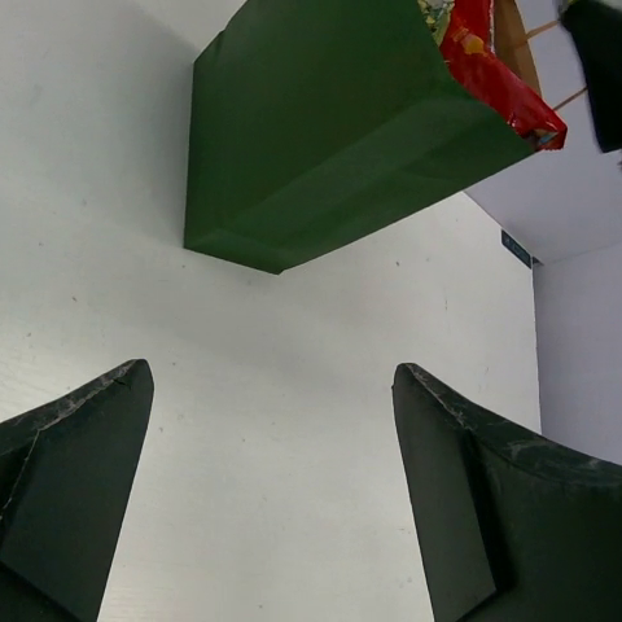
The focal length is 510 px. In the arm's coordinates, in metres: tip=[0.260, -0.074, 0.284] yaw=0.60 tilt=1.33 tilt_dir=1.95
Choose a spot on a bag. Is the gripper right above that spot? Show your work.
Bag: at (324, 130)
Where the gripper would land: (12, 445)
Error right in the image ≈ 0.105 m
Error up in the image ≈ 0.198 m
Image right, in the arm's axes = (cos(yaw), sin(yaw)) = (cos(0.60), sin(0.60)) = (0.825, 0.565)
Image up, in the arm's axes = (-sin(yaw), cos(yaw)) = (-0.565, 0.825)
Move = error right × image right + error up × image up = 0.105 × (0.825, 0.565) + 0.198 × (-0.565, 0.825) = (-0.025, 0.223) m
Target = tip + move = (0.260, -0.074) + (-0.025, 0.223) = (0.235, 0.149) m
Distance to move = √((-0.025)² + 0.223²) = 0.224 m
Lined up (within 0.02 m)? 0.224 ≥ 0.02, so no
